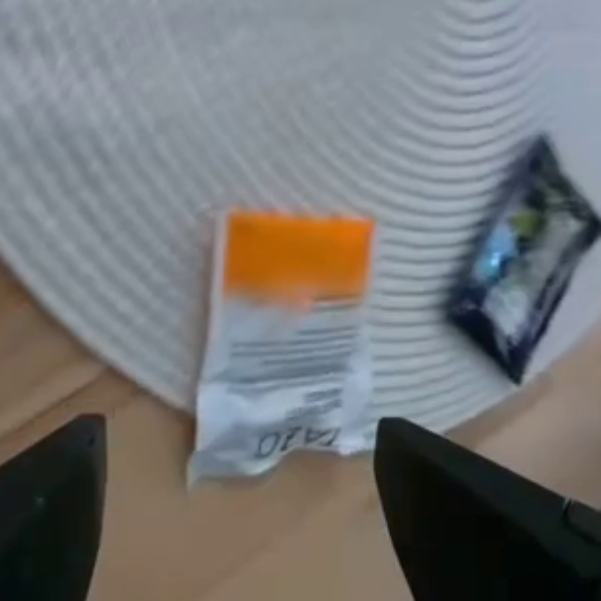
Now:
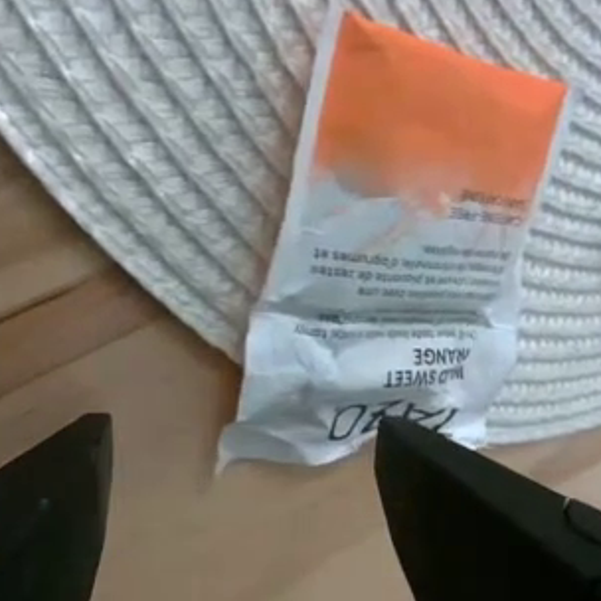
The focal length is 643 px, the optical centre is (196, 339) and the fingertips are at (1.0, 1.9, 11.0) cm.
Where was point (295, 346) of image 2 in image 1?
[228, 401]
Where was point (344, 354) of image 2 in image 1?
[260, 402]
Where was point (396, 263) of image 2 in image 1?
[284, 344]
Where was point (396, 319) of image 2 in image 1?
[289, 376]
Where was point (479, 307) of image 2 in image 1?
[343, 361]
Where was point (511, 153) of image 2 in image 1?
[343, 268]
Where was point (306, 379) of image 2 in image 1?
[237, 420]
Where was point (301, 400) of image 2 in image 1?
[235, 434]
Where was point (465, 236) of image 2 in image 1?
[324, 321]
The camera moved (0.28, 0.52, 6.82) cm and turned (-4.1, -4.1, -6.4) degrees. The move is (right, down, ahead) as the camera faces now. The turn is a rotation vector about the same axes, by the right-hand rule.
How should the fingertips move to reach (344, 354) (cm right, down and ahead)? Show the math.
Same point in image 1: (260, 402)
Lens distortion: small
Corrected for the turn = (260, 402) rotated by (4.1, 4.1, 6.4) degrees = (301, 366)
Shift in x = 301 - 344 = -43 px
Pixels from centre = 301 - 196 = 105 px
Depth = (focal length · move right - pixels from centre · move ahead) / shift = (643 · 0.28 - 105 · 6.82) / (-43) = (180.04 - 716.1) / (-43) = -536.06 / (-43) = 12.5 cm
Right of the camera = (x - centre x) · depth / focal length = (344 - 196) · 12.5 / 643 = 2.9 cm
Down from the camera = (y - centre y) · depth / focal length = (354 - 339) · 12.5 / 643 = 0.3 cm
From the fingertips = (right, down, depth) - fingertips = (2.9, 0.3, 12.5) - (1.0, 1.9, 11.0) = (1.9, -1.6, 1.5) cm
Would closing now pinch that exact spot? no
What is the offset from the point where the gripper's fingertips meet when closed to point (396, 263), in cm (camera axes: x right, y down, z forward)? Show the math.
Same point in image 1: (284, 344)
Lens distortion: small
Corrected for the turn = (284, 344) rotated by (4.1, 4.1, 6.4) degrees = (333, 310)
Shift in x = 333 - 396 = -63 px
Pixels from centre = 333 - 196 = 137 px
Depth = (focal length · move right - pixels from centre · move ahead) / shift = (643 · 0.28 - 137 · 6.82) / (-63) = (180.04 - 934.34) / (-63) = -754.3 / (-63) = 12.0 cm
Right of the camera = (x - centre x) · depth / focal length = (396 - 196) · 12.0 / 643 = 3.7 cm
Down from the camera = (y - centre y) · depth / focal length = (263 - 339) · 12.0 / 643 = -1.4 cm
From the fingertips = (right, down, depth) - fingertips = (3.7, -1.4, 12.0) - (1.0, 1.9, 11.0) = (2.7, -3.3, 1.0) cm
Would closing now pinch that exact spot? no
